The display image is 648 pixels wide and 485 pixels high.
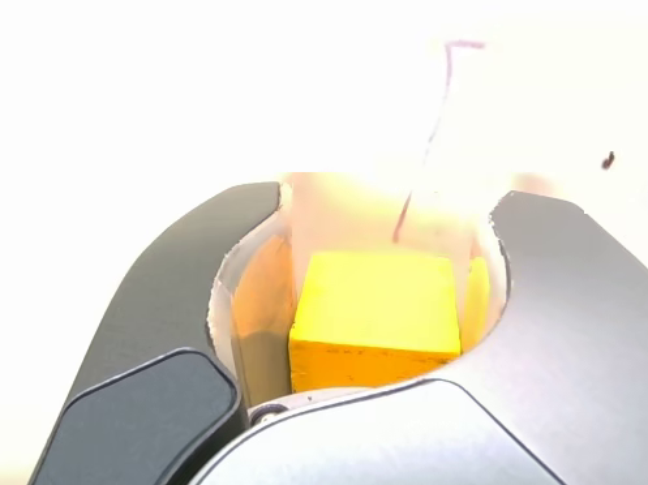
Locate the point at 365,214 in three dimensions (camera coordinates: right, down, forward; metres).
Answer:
(0.013, -0.009, 0.163)

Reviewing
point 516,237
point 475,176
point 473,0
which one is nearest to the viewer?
point 516,237

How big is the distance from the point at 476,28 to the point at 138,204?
0.119 metres

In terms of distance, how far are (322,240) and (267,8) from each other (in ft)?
0.239

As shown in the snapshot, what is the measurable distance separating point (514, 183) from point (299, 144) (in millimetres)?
65

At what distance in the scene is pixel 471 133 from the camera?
148mm

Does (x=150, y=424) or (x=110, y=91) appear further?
(x=110, y=91)

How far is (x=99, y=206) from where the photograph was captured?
0.175 metres

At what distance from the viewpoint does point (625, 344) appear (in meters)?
0.066

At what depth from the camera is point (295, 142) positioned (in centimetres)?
15.5

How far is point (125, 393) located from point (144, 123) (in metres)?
0.112

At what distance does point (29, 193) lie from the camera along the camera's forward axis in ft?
0.578

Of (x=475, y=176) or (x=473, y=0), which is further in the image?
(x=475, y=176)

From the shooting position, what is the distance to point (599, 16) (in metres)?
0.131

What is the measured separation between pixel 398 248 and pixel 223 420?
112 millimetres

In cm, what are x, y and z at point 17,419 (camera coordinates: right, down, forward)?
(-14.9, 8.6, 23.7)

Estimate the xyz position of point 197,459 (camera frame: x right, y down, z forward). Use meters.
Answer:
(-0.016, 0.027, 0.062)

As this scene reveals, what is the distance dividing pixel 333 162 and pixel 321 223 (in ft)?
0.070

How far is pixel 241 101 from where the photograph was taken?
151mm

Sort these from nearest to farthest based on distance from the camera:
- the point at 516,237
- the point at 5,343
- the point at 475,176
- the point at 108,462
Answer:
the point at 108,462
the point at 516,237
the point at 475,176
the point at 5,343

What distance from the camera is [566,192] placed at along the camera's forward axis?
0.501ft

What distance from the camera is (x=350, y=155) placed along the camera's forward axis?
15.5cm

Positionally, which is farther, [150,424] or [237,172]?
[237,172]
